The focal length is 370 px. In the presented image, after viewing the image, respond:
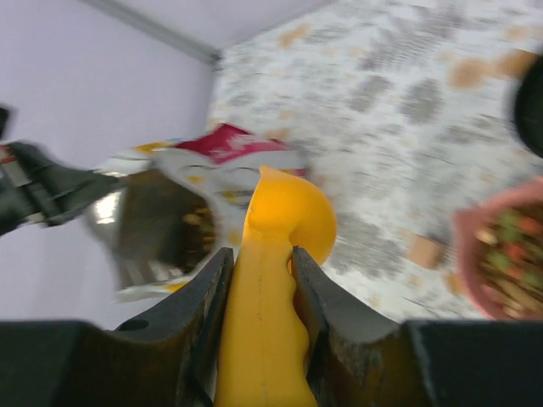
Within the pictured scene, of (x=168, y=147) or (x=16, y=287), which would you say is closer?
(x=168, y=147)

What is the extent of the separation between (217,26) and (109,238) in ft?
1.96

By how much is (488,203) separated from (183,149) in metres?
0.33

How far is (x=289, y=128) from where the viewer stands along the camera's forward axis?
0.66m

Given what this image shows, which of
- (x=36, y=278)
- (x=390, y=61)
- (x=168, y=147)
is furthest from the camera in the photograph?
(x=36, y=278)

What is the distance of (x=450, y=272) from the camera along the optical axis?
1.338 ft

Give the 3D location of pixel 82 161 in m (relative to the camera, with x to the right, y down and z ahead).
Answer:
(-0.420, -0.093, 0.805)

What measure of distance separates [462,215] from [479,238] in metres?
0.04

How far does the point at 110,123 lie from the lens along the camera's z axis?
32.89 inches

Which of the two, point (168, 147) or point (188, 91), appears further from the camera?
point (188, 91)

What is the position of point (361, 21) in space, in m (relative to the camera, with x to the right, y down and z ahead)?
(0.142, -0.289, 0.586)

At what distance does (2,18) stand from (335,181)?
2.314ft

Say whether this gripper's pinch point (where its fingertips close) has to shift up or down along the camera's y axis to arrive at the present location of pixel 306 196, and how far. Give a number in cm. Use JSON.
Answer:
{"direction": "up", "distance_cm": 2.4}

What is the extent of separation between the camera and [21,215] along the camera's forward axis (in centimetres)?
39.8

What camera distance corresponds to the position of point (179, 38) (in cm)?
90.7

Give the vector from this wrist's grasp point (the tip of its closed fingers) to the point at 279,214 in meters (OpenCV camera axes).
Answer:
(0.007, -0.015, 0.024)

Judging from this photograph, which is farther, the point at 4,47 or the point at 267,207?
the point at 4,47

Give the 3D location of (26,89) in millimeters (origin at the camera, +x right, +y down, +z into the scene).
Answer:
(-494, -230, 726)

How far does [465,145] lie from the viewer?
0.42 meters

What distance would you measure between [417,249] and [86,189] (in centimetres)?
38.5

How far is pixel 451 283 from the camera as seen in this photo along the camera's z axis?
40.4cm

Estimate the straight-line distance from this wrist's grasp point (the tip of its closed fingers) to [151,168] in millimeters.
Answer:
295

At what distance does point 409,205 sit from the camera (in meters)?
0.46

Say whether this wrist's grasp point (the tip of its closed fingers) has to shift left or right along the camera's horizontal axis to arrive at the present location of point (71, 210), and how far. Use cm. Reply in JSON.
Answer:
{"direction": "left", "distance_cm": 22.6}

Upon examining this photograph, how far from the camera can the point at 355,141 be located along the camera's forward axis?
0.55 meters

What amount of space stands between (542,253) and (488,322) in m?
0.36

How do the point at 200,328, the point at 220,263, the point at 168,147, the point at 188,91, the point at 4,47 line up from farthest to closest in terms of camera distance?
the point at 188,91 > the point at 4,47 > the point at 168,147 > the point at 220,263 > the point at 200,328
